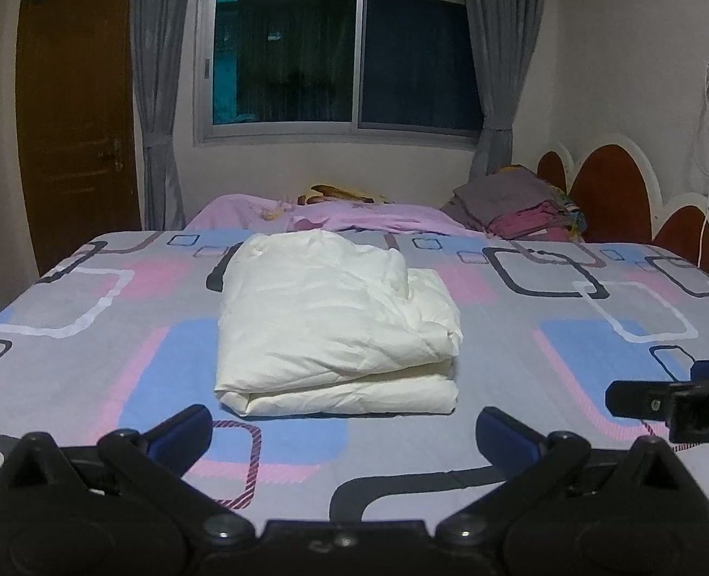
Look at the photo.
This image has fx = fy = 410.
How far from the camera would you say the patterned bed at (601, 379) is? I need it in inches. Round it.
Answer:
19 inches.
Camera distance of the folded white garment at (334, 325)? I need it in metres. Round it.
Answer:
0.41 metres.
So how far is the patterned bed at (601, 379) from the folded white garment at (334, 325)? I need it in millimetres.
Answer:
379 millimetres.
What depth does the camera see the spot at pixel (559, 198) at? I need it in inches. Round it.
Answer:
69 inches.
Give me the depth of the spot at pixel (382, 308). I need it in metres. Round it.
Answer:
0.44 metres.
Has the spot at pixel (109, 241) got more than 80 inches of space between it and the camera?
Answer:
No.
